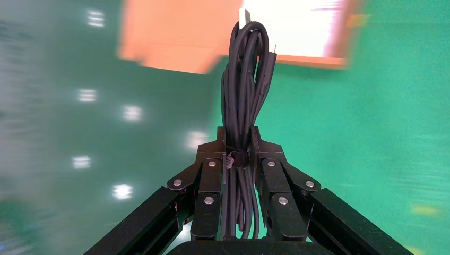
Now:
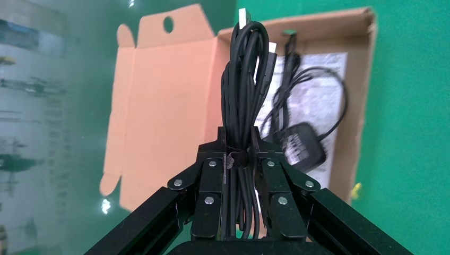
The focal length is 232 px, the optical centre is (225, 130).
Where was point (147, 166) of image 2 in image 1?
[135, 12]
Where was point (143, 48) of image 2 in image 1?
out of view
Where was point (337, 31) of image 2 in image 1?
out of view
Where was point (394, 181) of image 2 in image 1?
out of view
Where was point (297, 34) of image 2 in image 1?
out of view
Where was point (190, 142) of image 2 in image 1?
out of view
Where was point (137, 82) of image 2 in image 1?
out of view
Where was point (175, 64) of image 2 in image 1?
out of view
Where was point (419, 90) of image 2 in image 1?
out of view
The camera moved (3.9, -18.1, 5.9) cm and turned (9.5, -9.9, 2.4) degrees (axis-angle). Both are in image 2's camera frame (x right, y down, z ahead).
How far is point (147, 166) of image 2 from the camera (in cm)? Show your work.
In image 1: (135, 12)
Lens distortion: small
With the camera's turn undone = (135, 12) rotated by (-9.5, 9.9, -2.4) degrees = (179, 64)
Parallax in y = 64 - 166 = -102 px
Pixels from centre = 64 - 130 = -66 px
Depth = (focal length * move down - pixels from centre * move ahead) / parallax = (232 * (-18.1) - (-66) * 5.9) / (-102) = (-4199.2 - (-389.4)) / (-102) = -3809.8 / (-102) = 37.4 cm
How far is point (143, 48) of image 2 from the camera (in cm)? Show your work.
In image 1: out of view, so can't triangulate
Depth ≈ 38.4 cm
